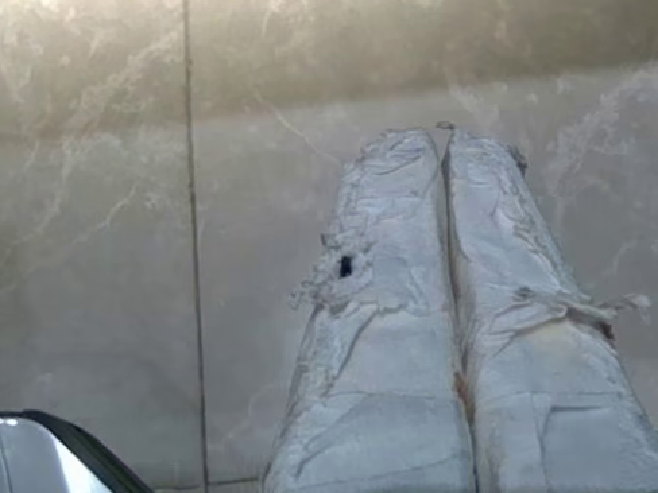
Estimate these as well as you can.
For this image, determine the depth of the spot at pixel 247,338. 73.0 cm
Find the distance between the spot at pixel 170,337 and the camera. 73.6 cm
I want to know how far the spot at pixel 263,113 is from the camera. 78.7 cm
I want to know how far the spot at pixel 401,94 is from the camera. 78.1 cm
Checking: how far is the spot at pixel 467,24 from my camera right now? 79.7 cm
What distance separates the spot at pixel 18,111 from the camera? 81.3 cm
